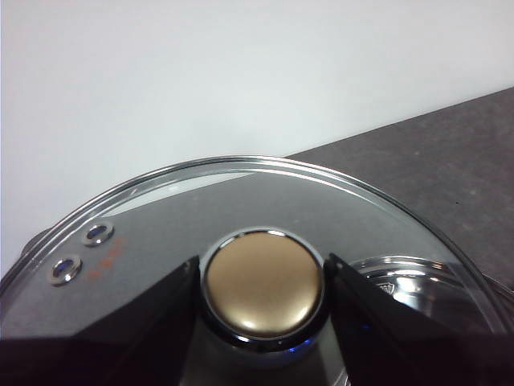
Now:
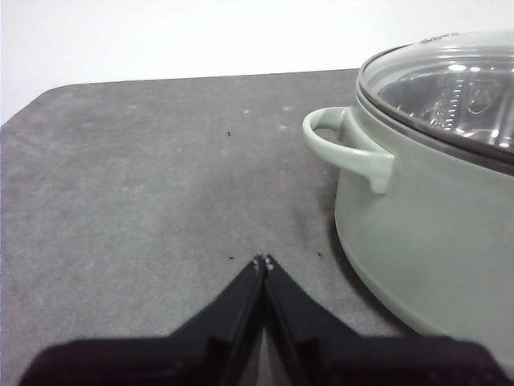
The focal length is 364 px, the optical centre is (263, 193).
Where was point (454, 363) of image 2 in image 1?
on the gripper
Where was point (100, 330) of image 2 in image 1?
out of view
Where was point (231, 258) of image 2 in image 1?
out of view
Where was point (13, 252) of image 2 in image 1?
out of view
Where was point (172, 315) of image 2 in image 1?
out of view
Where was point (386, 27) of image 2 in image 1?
[316, 124]
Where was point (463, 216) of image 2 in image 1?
out of view
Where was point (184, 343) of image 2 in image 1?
on the gripper
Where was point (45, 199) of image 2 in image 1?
out of view
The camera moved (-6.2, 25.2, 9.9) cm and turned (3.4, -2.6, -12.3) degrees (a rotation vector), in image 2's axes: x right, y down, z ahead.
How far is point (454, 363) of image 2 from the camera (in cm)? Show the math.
In image 1: it moves with the camera, so can't triangulate
Depth ≈ 5.2 cm
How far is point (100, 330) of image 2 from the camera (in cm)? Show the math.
In image 1: out of view, so can't triangulate
Depth ≈ 24.8 cm
